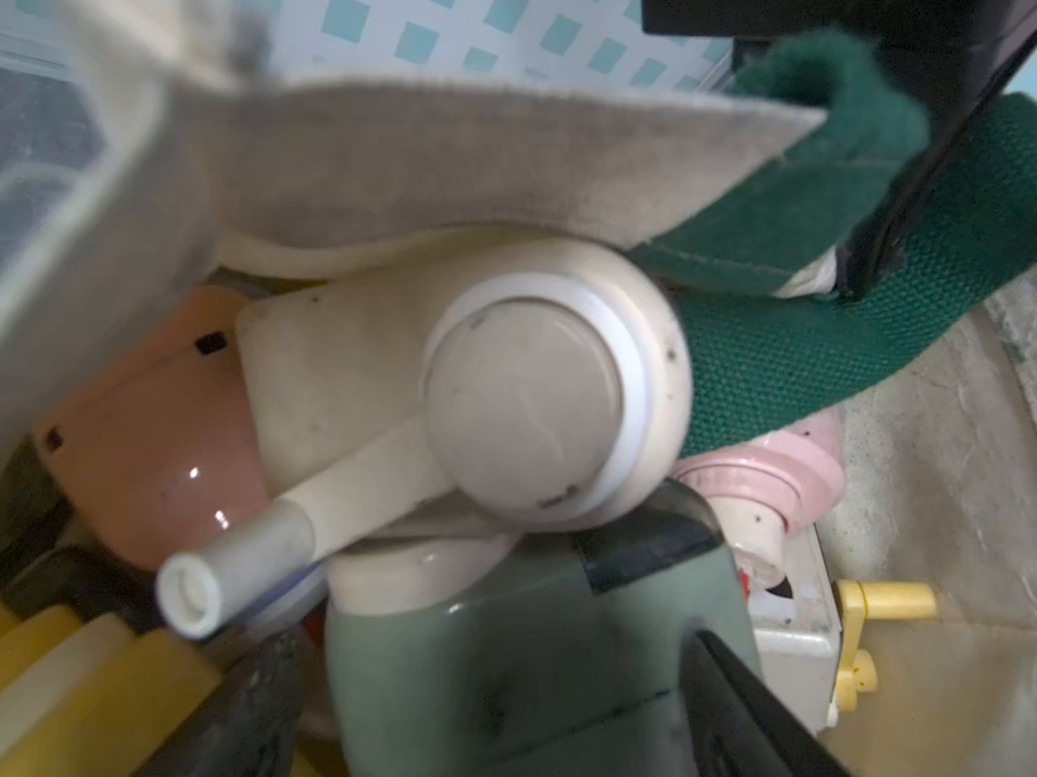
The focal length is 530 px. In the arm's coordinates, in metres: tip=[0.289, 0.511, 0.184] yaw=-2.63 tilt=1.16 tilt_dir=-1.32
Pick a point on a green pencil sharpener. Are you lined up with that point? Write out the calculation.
Green pencil sharpener: at (525, 717)
Where the gripper would land if lowered straight down: (495, 679)
Gap right in the image: about 0.007 m
Gap up in the image: about -0.005 m
Image right, in the arm's axes = (cos(yaw), sin(yaw)) = (cos(-2.63), sin(-2.63)) = (-0.872, -0.490)
Image up, in the arm's axes = (-sin(yaw), cos(yaw)) = (0.490, -0.872)
Move = gap right * image right + gap up * image up = 0.007 * (-0.872, -0.490) + (-0.005) * (0.490, -0.872) = (-0.009, 0.001) m
Goal = tip + move = (0.289, 0.511) + (-0.009, 0.001) = (0.280, 0.512) m
Distance to move = sqrt((-0.009)^2 + 0.001^2) = 0.009 m
Lined up (within 0.02 m)? 0.009 < 0.02, so yes
